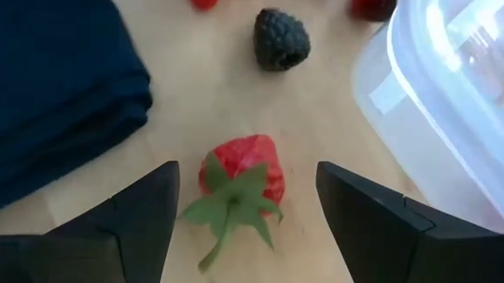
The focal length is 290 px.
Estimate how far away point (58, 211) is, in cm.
11.5
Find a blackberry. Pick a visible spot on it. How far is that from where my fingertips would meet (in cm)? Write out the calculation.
Where the fingertips would meet: at (257, 174), depth ≈ 10.9 cm
Blackberry: at (281, 39), depth ≈ 11.3 cm
Ahead = object depth − fingertip depth = 11.3 − 10.9 = 0.4 cm
Right of the fingertips ≈ 1.0 cm
Down from the fingertips ≈ -5.2 cm
Distance = √(ahead² + right² + down²) = √(0.4² + 1.0² + (-5.2)²) = 5.3 cm
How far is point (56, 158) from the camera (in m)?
0.109
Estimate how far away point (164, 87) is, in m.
0.125
